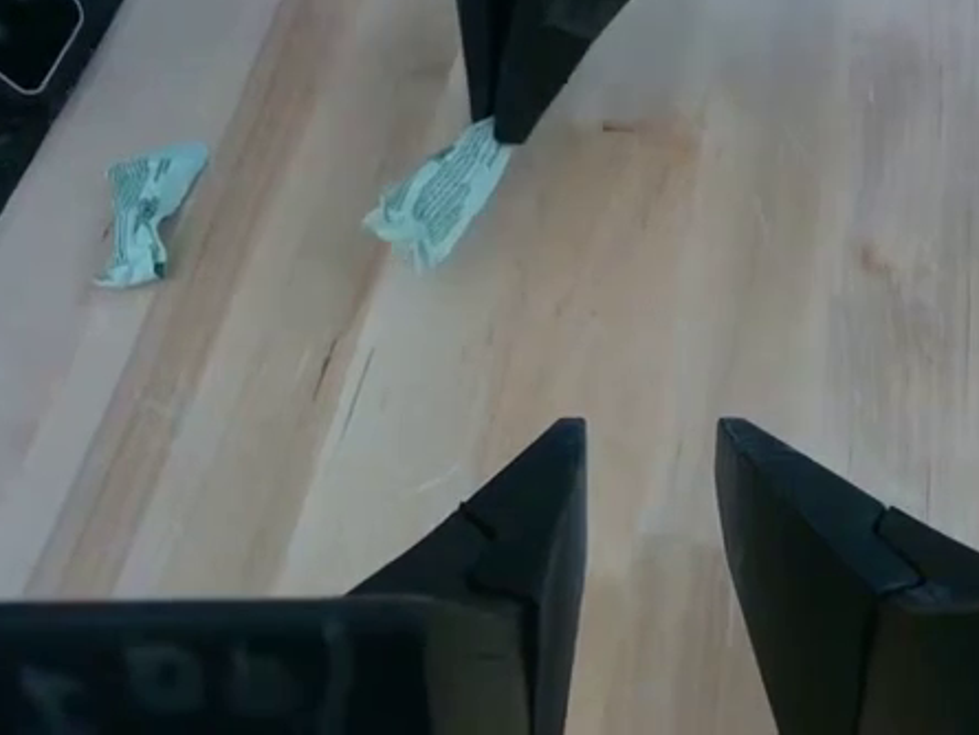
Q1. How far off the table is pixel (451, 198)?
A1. 20 millimetres

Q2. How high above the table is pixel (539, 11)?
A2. 52 millimetres

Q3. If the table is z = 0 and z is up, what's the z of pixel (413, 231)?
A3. 18 millimetres

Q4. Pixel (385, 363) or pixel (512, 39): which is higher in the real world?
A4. pixel (512, 39)

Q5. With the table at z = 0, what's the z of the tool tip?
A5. 80 millimetres

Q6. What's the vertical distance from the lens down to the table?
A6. 189 millimetres

